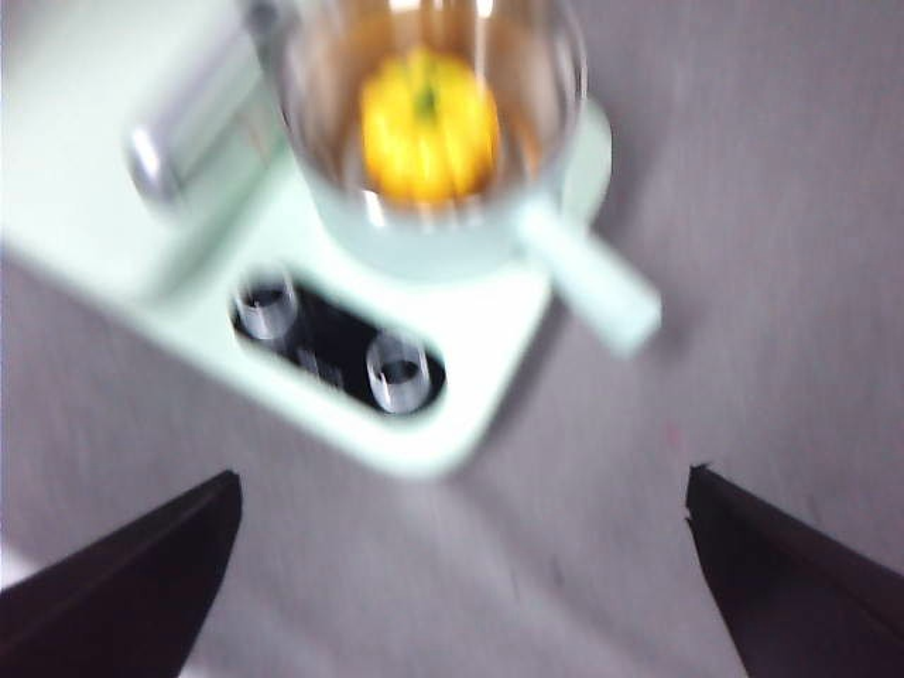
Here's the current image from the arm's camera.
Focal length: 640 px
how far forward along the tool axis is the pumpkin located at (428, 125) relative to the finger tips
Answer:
0.270 metres
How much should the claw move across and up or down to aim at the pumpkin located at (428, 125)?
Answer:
Left 0.020 metres; up 0.054 metres
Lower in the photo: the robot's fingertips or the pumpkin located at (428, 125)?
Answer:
The robot's fingertips
